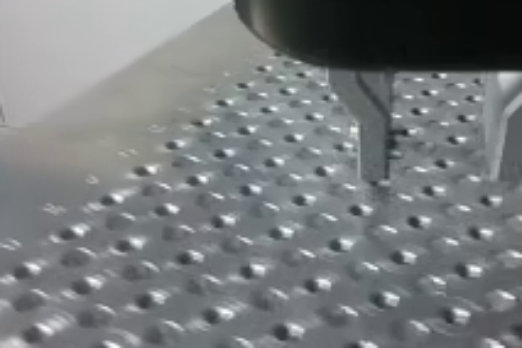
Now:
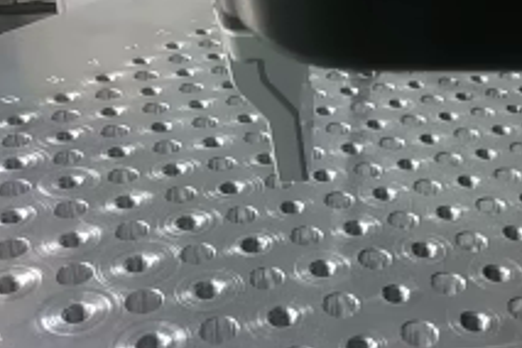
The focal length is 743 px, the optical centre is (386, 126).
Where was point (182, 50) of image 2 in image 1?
[188, 149]
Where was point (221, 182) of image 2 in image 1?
[284, 326]
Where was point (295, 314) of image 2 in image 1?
out of view
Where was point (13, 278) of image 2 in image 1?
out of view
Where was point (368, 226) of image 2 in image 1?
out of view
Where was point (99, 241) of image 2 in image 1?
out of view
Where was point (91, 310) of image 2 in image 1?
out of view
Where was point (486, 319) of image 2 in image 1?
out of view
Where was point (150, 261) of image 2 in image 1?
out of view
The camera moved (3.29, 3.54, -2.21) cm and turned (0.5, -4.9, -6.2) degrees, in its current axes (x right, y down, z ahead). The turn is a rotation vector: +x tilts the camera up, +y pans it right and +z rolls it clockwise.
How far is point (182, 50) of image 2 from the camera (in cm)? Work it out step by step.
Match in image 1: (188, 149)
Lens distortion: small
Without the rotation = (188, 149) rotated by (-0.5, 4.9, 6.2) degrees = (253, 137)
Disparity in y = 137 − 50 = 87 px
Pixels from centre = 137 − 126 = 11 px
Depth = (focal length × move down − pixels from centre × move ahead) / disparity = (743 × 3.54 − 11 × (-2.21)) / 87 = (2630.22 − (-24.31)) / 87 = 2654.53 / 87 = 30.5 cm
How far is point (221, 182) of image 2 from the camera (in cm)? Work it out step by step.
Match in image 1: (284, 326)
Lens distortion: small
Without the rotation = (284, 326) rotated by (-0.5, 4.9, 6.2) degrees = (327, 322)
Disparity in y = 322 − 182 = 140 px
Pixels from centre = 322 − 126 = 196 px
Depth = (focal length × move down − pixels from centre × move ahead) / disparity = (743 × 3.54 − 196 × (-2.21)) / 140 = (2630.22 − (-433.16)) / 140 = 3063.38 / 140 = 21.9 cm
